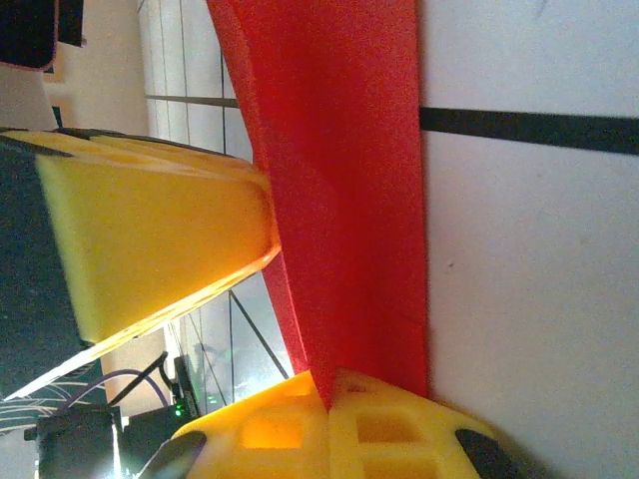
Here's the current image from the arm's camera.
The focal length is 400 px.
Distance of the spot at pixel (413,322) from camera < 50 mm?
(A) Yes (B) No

(B)

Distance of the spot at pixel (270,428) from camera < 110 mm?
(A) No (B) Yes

(B)

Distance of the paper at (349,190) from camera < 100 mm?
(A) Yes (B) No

(A)

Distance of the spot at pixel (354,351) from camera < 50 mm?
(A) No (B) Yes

(A)

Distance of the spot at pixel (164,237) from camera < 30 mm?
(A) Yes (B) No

(B)

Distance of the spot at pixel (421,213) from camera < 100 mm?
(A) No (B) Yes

(B)

